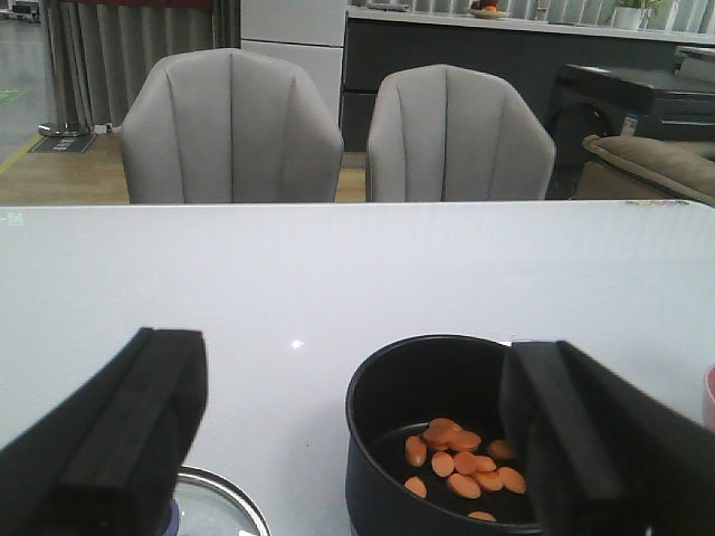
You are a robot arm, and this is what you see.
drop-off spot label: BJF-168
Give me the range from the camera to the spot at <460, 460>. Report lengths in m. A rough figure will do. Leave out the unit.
0.42
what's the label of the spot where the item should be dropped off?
BJF-168
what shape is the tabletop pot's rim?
the rim is round.
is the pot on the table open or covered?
open, no lid on
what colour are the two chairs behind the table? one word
grey
